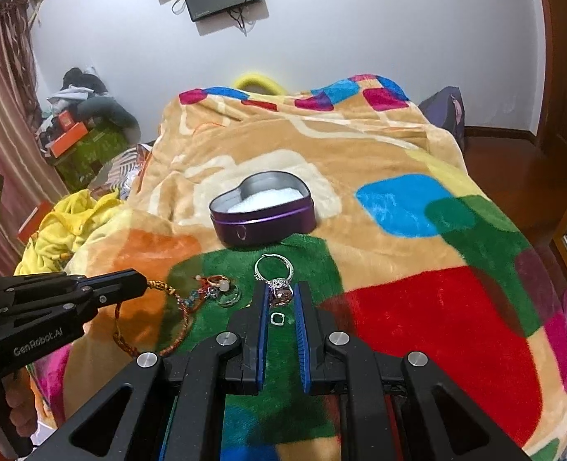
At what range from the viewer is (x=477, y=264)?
16.3 centimetres

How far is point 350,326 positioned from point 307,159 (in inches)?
9.79

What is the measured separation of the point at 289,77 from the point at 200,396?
1536 millimetres

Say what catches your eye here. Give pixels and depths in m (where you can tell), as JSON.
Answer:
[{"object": "small ring", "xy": [277, 318]}, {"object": "silver bracelet", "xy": [275, 274]}, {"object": "tin", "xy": [262, 222], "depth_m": 0.221}]

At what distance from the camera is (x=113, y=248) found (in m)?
0.234

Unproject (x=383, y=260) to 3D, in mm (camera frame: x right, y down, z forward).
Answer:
(76, 23, 183)

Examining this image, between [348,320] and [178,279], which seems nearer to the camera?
[348,320]

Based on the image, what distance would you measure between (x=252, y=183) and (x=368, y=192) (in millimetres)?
131

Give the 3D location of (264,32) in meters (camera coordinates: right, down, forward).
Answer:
(-0.098, -1.087, 1.087)

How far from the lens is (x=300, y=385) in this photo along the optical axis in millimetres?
135

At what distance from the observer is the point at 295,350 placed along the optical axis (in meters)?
0.155

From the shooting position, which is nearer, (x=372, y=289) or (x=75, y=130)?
(x=372, y=289)

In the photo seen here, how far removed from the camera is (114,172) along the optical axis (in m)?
1.005

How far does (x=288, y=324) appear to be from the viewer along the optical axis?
0.566ft

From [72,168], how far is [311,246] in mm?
1853

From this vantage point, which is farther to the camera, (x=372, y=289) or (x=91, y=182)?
(x=91, y=182)

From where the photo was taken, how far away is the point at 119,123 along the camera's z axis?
1407mm

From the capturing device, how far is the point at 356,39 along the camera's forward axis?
1.062m
